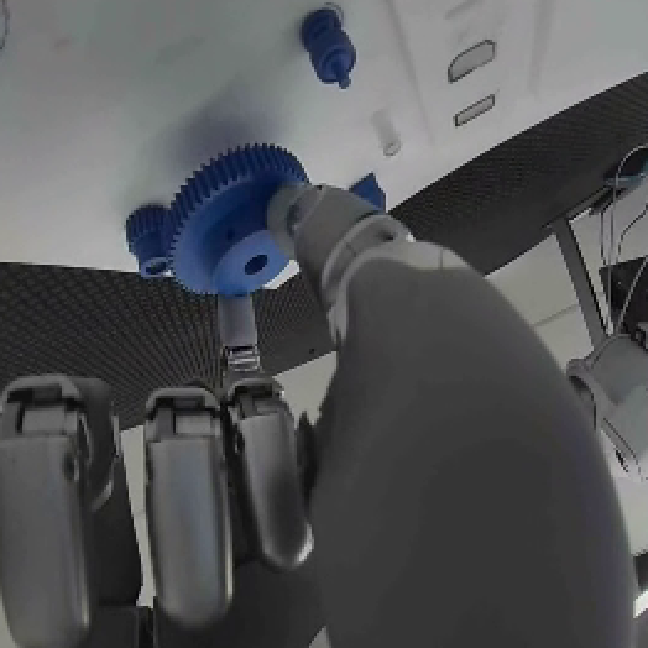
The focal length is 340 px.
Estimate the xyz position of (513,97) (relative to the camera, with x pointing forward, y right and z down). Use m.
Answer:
(0.165, 0.111, -0.109)

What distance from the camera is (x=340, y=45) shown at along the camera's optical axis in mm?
93

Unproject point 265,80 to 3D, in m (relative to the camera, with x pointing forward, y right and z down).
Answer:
(0.111, -0.021, -0.072)

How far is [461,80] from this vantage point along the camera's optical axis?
13.9 cm

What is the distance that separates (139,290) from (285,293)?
169mm

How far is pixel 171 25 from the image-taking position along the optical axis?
0.08 meters

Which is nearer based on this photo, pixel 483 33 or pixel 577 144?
pixel 483 33

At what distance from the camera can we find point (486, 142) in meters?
0.21

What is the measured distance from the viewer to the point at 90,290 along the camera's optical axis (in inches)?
7.00

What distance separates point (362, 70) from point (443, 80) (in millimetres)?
42

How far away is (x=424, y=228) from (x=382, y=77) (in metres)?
0.24

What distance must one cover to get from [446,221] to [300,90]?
0.948 ft

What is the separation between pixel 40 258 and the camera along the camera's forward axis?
0.407ft

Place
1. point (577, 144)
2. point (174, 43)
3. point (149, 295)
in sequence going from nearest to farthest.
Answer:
1. point (174, 43)
2. point (149, 295)
3. point (577, 144)

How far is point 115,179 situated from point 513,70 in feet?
0.63

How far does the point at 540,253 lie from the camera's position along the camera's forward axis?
117.3 centimetres

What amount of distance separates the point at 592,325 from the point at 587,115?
684mm

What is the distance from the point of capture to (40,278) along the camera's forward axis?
141 millimetres

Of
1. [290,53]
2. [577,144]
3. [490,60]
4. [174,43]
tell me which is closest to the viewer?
[174,43]

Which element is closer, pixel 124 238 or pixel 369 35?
pixel 369 35

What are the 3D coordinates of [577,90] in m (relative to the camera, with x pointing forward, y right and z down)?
(0.171, 0.172, -0.132)

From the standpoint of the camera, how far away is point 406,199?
256 millimetres
